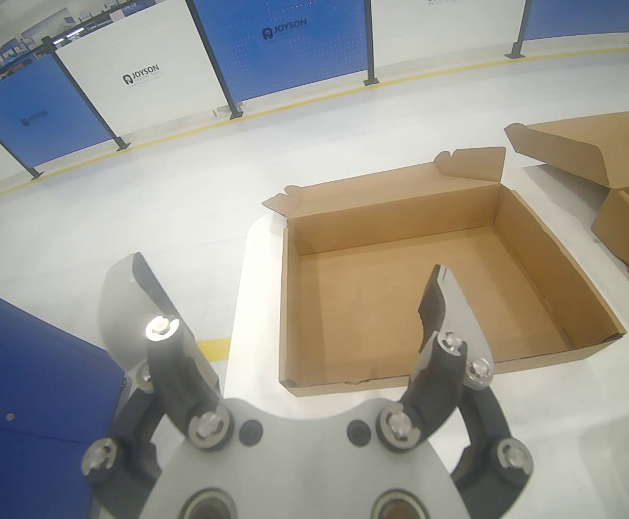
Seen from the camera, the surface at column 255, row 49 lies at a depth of 2.37 m.
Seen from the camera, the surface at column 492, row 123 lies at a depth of 1.78 m.
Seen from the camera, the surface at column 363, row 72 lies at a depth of 2.60 m.
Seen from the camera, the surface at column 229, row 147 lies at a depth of 2.38 m.
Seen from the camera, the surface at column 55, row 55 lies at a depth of 2.14 m.
